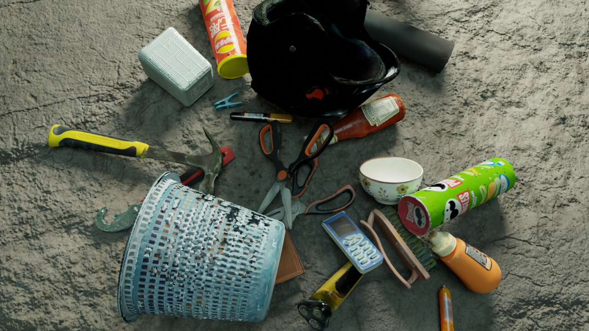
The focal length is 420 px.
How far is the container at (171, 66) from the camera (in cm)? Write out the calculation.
Edges: (150, 41), (204, 93)
True size parallel to the image plane ≈ 14.4 cm
Size in the image = √((204 - 150)² + (93 - 41)²) = 75 px
Depth = focal length · true size / size in the image = 420 · 14.4 / 75 = 80.6 cm
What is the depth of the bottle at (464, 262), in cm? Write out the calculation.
Edges: (433, 231), (492, 291)
True size parallel to the image plane ≈ 14.4 cm
Size in the image = √((492 - 433)² + (291 - 231)²) = 84 px
Depth = focal length · true size / size in the image = 420 · 14.4 / 84 = 72.0 cm
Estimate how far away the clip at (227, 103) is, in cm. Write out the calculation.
Edges: (214, 104), (238, 94)
True size parallel to the image plane ≈ 5.3 cm
Size in the image = √((238 - 214)² + (104 - 94)²) = 26 px
Depth = focal length · true size / size in the image = 420 · 5.3 / 26 = 85.6 cm
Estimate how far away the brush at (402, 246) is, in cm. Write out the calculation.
Edges: (369, 213), (427, 279)
True size parallel to the image plane ≈ 15.4 cm
Size in the image = √((427 - 369)² + (279 - 213)²) = 88 px
Depth = focal length · true size / size in the image = 420 · 15.4 / 88 = 73.5 cm
